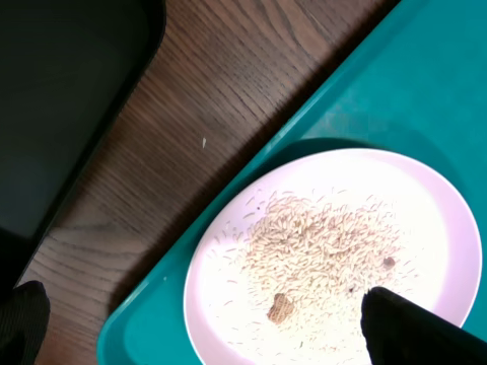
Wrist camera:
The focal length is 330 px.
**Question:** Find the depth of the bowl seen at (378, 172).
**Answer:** About 19 cm.

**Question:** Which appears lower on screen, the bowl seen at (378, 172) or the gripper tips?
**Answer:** The gripper tips.

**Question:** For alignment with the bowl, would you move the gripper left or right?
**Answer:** Right.

